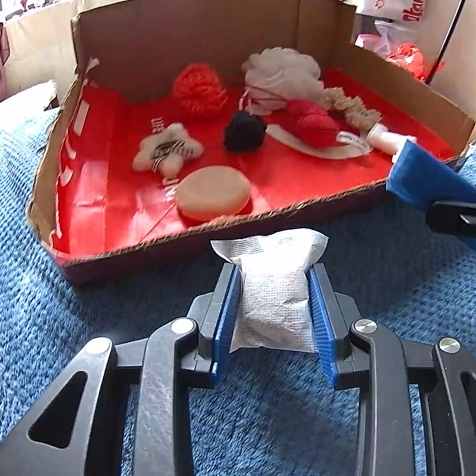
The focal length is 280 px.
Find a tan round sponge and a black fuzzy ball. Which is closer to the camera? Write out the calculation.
Tan round sponge: pixel (211, 192), depth ≈ 19.7 cm
Black fuzzy ball: pixel (245, 132), depth ≈ 23.1 cm
Comparison: 19.7 < 23.1
Closer to the camera: tan round sponge
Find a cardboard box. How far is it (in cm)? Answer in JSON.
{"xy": [143, 41], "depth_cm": 27.0}
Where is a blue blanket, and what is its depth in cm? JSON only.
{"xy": [273, 435], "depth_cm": 10.1}
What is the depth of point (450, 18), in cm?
80.4
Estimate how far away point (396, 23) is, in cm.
91.5
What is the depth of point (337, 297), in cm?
9.3
